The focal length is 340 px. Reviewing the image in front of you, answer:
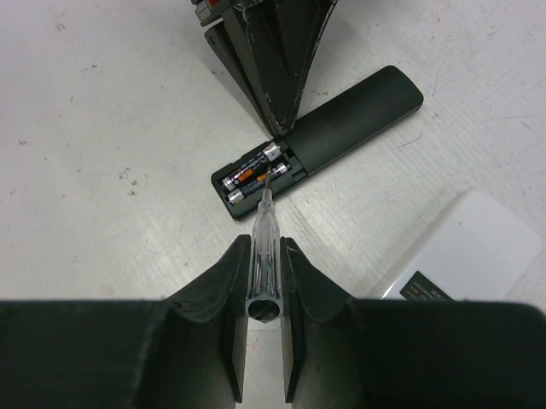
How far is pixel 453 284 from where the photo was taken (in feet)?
0.608

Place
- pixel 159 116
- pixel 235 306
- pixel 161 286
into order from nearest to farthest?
1. pixel 235 306
2. pixel 161 286
3. pixel 159 116

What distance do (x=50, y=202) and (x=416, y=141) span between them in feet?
0.852

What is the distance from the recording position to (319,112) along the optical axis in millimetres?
225

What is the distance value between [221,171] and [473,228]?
0.519 ft

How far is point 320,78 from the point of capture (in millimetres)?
245

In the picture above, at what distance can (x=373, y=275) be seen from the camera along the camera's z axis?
208 millimetres

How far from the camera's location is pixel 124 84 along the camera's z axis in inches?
10.14

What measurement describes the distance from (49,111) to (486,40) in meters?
0.332

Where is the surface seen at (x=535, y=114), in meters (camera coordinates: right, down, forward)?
(0.179, -0.060, 0.225)

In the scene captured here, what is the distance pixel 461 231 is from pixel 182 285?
17.3 cm

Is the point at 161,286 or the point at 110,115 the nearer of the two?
the point at 161,286

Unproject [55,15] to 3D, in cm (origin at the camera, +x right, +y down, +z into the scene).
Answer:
(-18.2, -15.9, 28.1)

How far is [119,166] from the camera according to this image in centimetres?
24.0

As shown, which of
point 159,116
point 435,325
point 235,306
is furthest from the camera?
point 159,116

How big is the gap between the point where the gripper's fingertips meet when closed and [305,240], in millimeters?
72

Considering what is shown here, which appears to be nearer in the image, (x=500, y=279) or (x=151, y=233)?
(x=500, y=279)

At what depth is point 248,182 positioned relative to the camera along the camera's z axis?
0.219 metres

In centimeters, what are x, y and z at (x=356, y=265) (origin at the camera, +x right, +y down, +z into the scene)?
(5.3, 3.9, 21.0)

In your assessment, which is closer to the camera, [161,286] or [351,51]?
[161,286]

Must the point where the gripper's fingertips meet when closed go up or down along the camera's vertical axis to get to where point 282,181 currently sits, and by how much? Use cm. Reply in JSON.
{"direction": "up", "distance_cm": 3.3}

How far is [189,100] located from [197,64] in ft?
0.105

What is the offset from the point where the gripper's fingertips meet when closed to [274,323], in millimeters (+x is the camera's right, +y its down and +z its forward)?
(5, 55, 55)

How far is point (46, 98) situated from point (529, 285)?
0.361m

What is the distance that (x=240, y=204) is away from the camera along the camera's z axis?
0.712ft

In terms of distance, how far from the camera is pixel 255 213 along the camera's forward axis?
0.731 feet

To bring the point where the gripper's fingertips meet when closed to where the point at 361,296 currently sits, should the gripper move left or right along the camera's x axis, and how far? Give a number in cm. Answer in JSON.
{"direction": "right", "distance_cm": 5.8}
